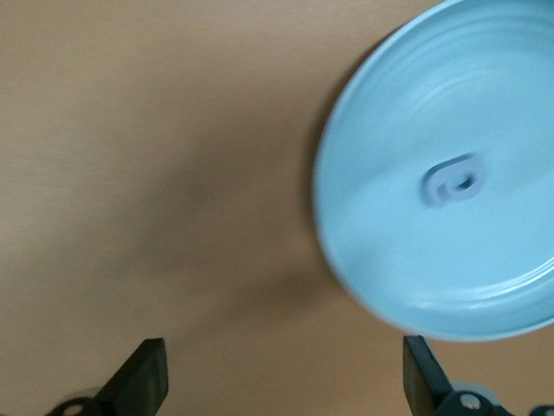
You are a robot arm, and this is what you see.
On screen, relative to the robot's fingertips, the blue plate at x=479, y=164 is higher.
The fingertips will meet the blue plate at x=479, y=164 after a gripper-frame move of 10.6 cm to the right, 7.0 cm up and 6.9 cm forward.
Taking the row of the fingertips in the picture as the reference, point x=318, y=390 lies below it.
